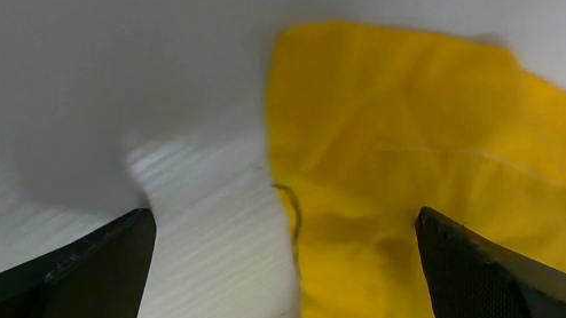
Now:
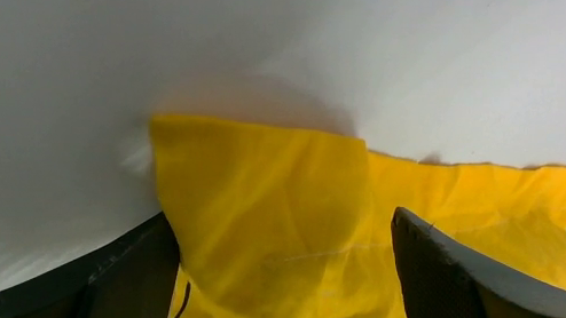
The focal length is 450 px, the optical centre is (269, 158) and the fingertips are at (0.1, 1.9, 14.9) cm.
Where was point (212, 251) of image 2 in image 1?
[327, 149]
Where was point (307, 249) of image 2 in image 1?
[438, 156]
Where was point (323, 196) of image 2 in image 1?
[456, 106]
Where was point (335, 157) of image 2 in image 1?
[469, 65]
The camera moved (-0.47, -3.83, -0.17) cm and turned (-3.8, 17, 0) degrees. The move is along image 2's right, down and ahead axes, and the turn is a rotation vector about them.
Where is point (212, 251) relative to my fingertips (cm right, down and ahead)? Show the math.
In image 1: (327, 149)
Lens distortion: small
Without the rotation = (327, 149) rotated by (3.8, -17, 0) degrees = (192, 119)
Disparity in y = 119 - 251 = -132 px
Pixels from centre = 119 - 158 = -39 px
Depth = (focal length * move down - pixels from centre * move ahead) / disparity = (450 * (-3.83) - (-39) * (-0.17)) / (-132) = (-1723.5 - 6.63) / (-132) = -1730.13 / (-132) = 13.1 cm
Right of the camera = (x - centre x) * depth / focal length = (212 - 269) * 13.1 / 450 = -1.7 cm
Down from the camera = (y - centre y) * depth / focal length = (251 - 158) * 13.1 / 450 = 2.7 cm
From the fingertips = (right, down, depth) - fingertips = (-1.7, 2.7, 13.1) - (0.1, 1.9, 14.9) = (-1.8, 0.8, -1.8) cm
Would closing now pinch that exact spot? yes
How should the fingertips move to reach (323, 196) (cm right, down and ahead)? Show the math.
In image 1: (456, 106)
Lens distortion: small
Without the rotation = (456, 106) rotated by (3.8, -17, 0) degrees = (314, 80)
Disparity in y = 80 - 196 = -116 px
Pixels from centre = 80 - 158 = -78 px
Depth = (focal length * move down - pixels from centre * move ahead) / disparity = (450 * (-3.83) - (-78) * (-0.17)) / (-116) = (-1723.5 - 13.26) / (-116) = -1736.76 / (-116) = 15.0 cm
Right of the camera = (x - centre x) * depth / focal length = (323 - 269) * 15.0 / 450 = 1.8 cm
Down from the camera = (y - centre y) * depth / focal length = (196 - 158) * 15.0 / 450 = 1.3 cm
From the fingertips = (right, down, depth) - fingertips = (1.8, 1.3, 15.0) - (0.1, 1.9, 14.9) = (1.7, -0.6, 0.1) cm
Would closing now pinch that exact spot? maybe
